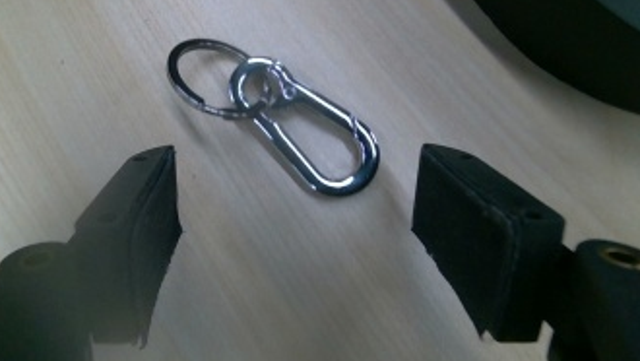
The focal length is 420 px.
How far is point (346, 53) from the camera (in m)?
0.128
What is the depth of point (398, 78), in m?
0.126
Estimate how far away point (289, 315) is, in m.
0.116
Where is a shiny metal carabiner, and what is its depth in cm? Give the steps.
Position in the image: (286, 92)
Edges: (244, 62), (365, 183)
Span in pixels = √((365 - 244)² + (183 - 62)²) = 171 px
True span ≈ 5.0 cm
Distance from the camera = focal length · true span / span in pixels = 420 · 5.0 / 171 = 12.3 cm
